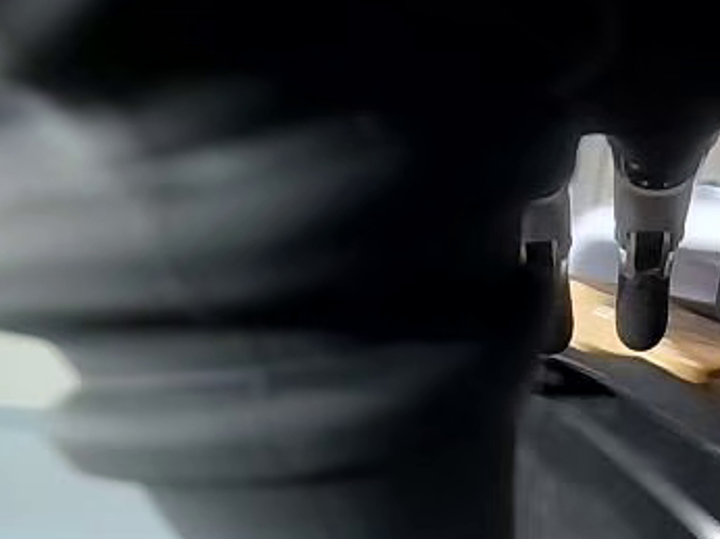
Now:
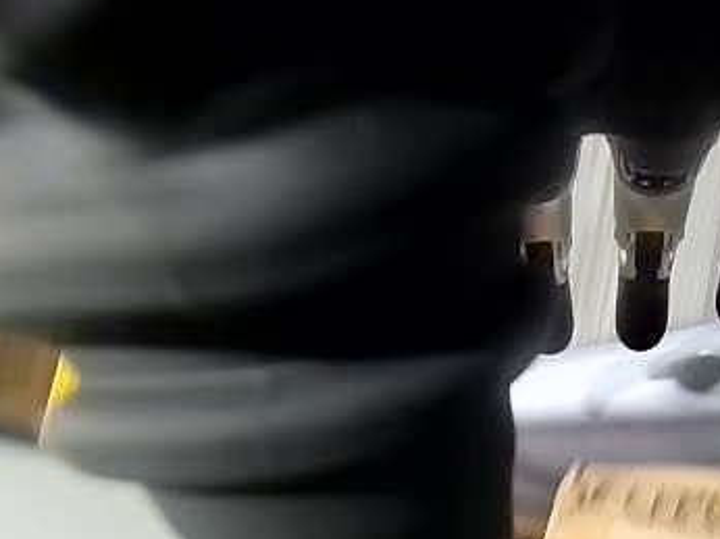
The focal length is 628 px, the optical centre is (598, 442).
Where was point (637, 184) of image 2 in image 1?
on the gripper
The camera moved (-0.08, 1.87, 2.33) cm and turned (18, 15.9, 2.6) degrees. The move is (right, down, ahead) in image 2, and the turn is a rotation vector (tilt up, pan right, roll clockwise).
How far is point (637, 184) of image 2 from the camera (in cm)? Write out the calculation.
In image 1: it moves with the camera, so can't triangulate
Depth by eye ≈ 12.2 cm
